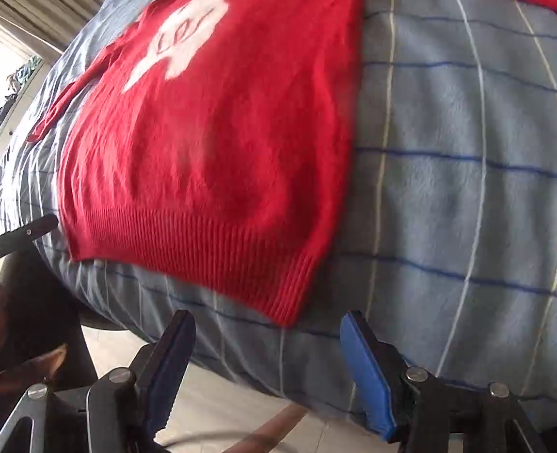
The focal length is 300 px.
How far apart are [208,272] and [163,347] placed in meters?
0.09

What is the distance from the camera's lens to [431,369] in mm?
114

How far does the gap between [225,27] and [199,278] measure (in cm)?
19.2

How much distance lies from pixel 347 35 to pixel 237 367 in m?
0.23

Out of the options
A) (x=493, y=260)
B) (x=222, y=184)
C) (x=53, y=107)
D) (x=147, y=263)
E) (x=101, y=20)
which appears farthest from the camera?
(x=101, y=20)

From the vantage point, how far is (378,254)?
130 mm

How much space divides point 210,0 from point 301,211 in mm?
278

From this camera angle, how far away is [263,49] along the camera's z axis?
16.7 cm

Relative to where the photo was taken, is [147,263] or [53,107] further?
[53,107]

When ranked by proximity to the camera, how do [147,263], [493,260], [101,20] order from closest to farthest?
[493,260], [147,263], [101,20]

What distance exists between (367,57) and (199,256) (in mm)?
154

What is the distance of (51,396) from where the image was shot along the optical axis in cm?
5.6

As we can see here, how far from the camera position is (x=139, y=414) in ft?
0.19

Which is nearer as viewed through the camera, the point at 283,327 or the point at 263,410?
the point at 283,327

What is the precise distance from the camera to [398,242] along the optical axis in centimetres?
12.5

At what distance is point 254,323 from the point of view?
0.561 feet

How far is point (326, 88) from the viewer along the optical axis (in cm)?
13.9

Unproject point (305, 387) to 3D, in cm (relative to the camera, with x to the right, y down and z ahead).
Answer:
(1.8, 9.9, 16.6)

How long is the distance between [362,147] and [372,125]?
0.042 feet

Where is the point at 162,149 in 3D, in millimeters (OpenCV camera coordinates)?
(-77, -52, 186)

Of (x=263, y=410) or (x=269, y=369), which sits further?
(x=263, y=410)

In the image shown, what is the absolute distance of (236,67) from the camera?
0.560 feet

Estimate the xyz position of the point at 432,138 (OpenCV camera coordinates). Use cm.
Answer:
(7.0, -4.1, 12.0)
